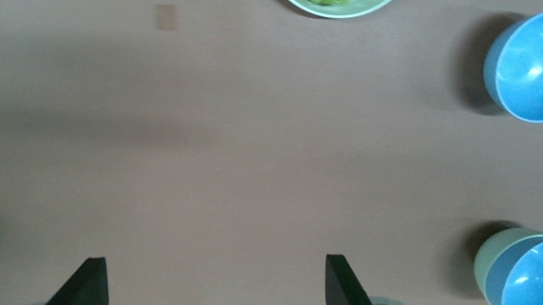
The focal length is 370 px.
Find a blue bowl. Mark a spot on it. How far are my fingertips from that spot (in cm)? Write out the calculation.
Where the fingertips would meet: at (218, 263), depth ≈ 16.4 cm
Blue bowl: at (514, 58), depth ≈ 46.6 cm
Forward = object depth - fingertip depth = 46.6 - 16.4 = 30.2 cm
Right of the fingertips ≈ 35.9 cm
Down from the fingertips ≈ -14.6 cm
Straight-line distance = √(forward² + right² + down²) = √(30.2² + 35.9² + (-14.6)²) = 49.1 cm
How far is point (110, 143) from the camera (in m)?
0.47
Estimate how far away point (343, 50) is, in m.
0.46
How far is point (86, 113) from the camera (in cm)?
46.0
